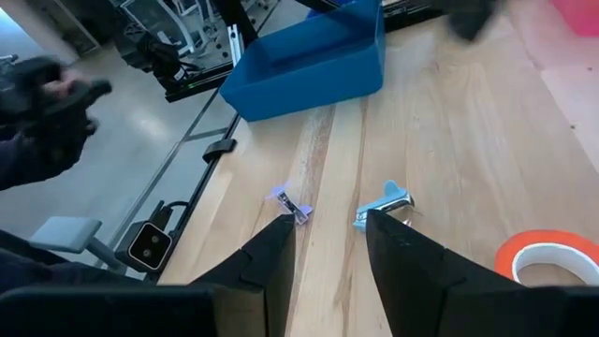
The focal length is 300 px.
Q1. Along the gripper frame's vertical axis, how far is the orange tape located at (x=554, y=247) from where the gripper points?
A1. down: 5.6 cm

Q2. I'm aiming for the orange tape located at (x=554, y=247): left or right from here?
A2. right

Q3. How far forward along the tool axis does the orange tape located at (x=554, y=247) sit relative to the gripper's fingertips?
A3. 6.3 cm

